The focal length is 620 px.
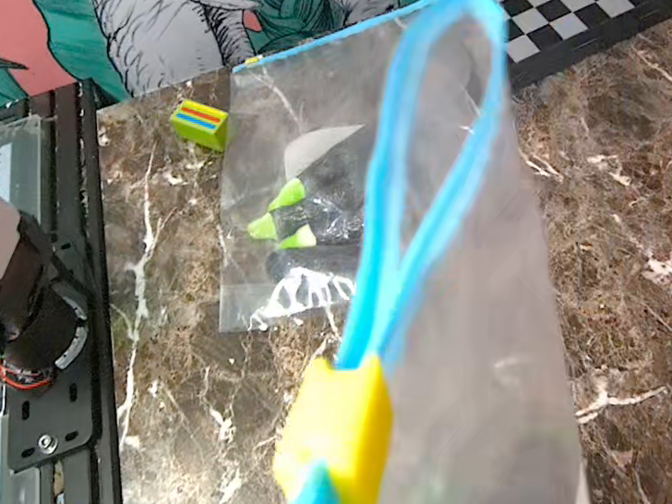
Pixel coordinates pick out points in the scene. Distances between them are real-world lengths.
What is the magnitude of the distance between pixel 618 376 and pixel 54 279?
0.476 meters

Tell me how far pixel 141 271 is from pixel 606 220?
0.428 metres

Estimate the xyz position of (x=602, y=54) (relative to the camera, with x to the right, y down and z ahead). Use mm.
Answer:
(279, -192, 616)

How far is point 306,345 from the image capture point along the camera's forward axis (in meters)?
0.529

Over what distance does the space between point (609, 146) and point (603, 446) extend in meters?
0.262

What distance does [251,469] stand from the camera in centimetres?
48.9

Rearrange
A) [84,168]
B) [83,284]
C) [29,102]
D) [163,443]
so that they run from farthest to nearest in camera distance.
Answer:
[29,102], [84,168], [83,284], [163,443]

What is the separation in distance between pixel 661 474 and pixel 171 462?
36.6 centimetres

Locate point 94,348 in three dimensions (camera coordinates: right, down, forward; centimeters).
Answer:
(-20.8, 7.8, 56.9)

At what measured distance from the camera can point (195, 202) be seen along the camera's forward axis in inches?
24.77

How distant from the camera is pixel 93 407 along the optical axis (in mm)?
536

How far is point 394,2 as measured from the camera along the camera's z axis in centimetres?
76.6

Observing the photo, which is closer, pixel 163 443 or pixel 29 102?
pixel 163 443

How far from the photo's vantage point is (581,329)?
1.588 ft

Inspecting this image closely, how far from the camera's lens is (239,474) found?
490mm

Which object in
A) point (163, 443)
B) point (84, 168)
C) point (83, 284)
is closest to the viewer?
point (163, 443)

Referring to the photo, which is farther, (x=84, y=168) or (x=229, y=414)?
(x=84, y=168)

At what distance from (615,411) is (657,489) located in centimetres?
5.6

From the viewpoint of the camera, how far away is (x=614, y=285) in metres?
0.495

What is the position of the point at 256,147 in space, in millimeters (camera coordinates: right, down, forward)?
(-77, -98, 631)

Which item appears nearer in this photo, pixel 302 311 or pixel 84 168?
pixel 302 311

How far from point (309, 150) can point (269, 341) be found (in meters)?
0.177

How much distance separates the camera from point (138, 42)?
0.734 meters
